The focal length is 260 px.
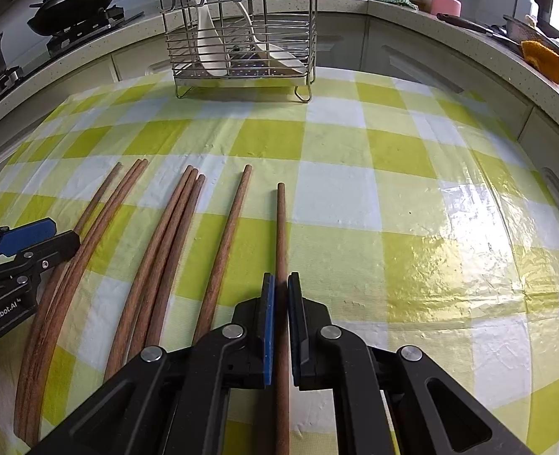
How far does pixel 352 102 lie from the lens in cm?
24.9

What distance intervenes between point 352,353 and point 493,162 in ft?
0.868

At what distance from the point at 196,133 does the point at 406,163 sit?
188 mm

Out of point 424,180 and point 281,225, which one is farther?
point 424,180

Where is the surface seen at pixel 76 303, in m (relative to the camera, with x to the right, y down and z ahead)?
(-0.132, 0.051, 0.125)

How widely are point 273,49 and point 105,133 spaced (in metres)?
0.213

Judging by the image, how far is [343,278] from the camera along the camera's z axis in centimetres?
13.6

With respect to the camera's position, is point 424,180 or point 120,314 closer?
point 120,314

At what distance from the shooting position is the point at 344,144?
8.01 inches

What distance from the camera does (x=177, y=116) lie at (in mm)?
242

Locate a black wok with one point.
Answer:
(78, 5)

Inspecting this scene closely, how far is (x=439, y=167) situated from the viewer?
18.8 centimetres

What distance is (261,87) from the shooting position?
26.8 cm

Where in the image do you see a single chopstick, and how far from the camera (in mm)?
(228, 236), 149 mm

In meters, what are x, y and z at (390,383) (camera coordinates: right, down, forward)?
(0.033, 0.047, 0.062)

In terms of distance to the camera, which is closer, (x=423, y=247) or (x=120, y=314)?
(x=120, y=314)

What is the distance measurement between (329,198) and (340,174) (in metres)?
0.025

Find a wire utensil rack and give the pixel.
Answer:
[243, 34]

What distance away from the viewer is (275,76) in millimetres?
218

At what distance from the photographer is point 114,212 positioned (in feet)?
0.544
